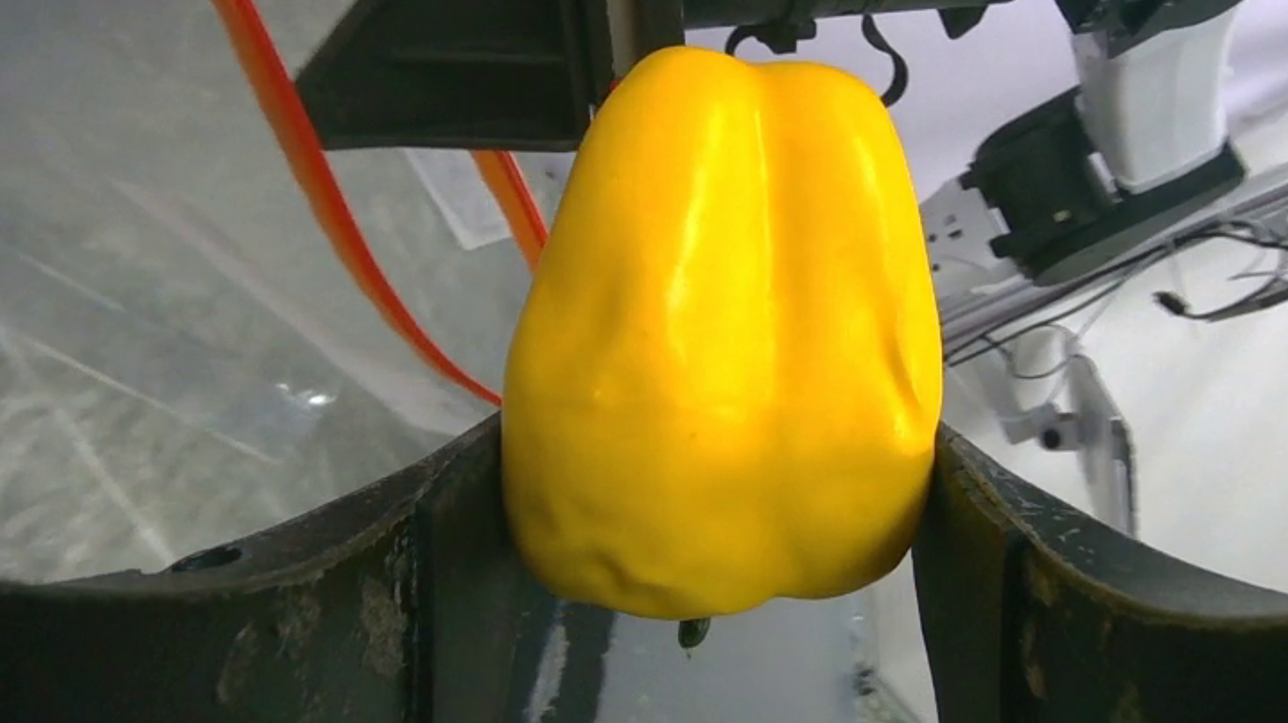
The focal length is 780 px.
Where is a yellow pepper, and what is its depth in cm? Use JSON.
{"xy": [720, 395], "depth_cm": 10.4}
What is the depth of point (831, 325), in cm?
10.9
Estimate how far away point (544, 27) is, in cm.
19.4
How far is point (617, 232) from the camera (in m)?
0.105
